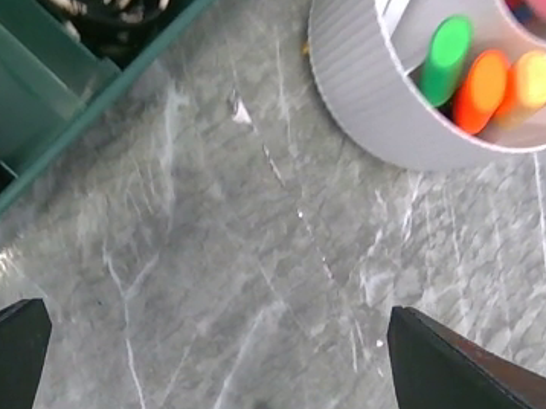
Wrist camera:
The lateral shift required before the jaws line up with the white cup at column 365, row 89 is 0.065 metres to the right.
